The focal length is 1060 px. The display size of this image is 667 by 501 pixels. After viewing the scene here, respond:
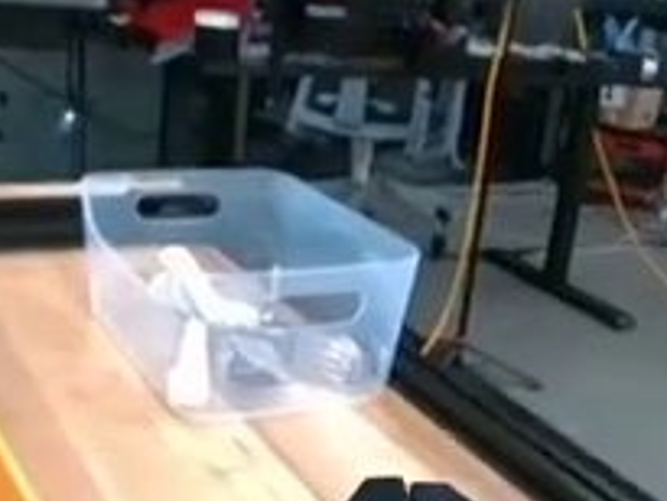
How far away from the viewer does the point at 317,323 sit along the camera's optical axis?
1.768 ft

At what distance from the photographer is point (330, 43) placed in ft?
8.373

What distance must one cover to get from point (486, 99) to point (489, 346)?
0.752 m

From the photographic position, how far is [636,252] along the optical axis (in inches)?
170.27

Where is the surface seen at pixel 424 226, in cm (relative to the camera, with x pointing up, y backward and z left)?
(8.5, -397.7, -34.0)

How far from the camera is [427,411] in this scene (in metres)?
0.567

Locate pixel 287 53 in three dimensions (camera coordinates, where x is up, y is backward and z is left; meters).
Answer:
(0.458, -2.532, 0.108)

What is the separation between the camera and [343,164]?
12.926 feet

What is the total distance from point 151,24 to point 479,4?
0.855 meters

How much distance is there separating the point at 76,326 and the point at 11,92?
481.0 centimetres

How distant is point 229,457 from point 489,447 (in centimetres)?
12.9

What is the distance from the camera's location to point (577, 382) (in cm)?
295.5

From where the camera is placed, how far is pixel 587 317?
11.540 feet

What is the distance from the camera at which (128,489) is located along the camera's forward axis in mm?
461

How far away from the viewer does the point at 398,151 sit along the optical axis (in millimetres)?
3950

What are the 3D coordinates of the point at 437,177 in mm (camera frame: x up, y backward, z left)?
(262, -3925, -382)

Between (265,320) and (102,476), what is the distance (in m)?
0.112

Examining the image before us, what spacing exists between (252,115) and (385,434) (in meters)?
3.387
